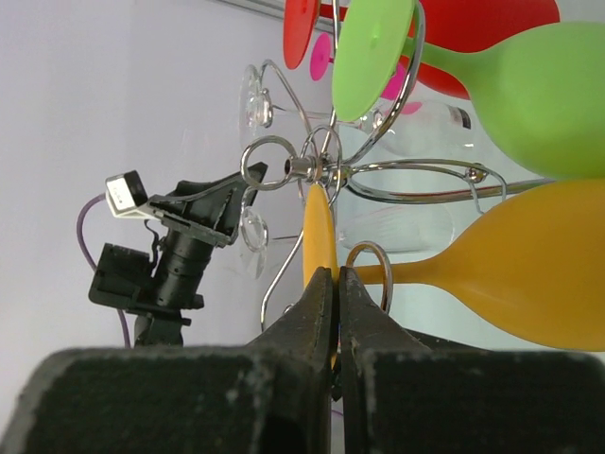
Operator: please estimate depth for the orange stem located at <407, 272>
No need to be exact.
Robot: 147 mm
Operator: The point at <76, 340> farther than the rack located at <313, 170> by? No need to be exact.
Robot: 559 mm
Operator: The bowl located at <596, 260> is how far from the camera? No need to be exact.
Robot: 132 mm
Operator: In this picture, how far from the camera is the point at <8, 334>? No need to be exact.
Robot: 770 mm
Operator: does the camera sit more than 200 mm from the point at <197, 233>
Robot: yes
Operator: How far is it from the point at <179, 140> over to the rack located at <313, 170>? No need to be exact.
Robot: 711 mm
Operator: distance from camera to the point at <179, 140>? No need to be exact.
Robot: 891 mm
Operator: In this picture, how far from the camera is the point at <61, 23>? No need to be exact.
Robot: 818 mm
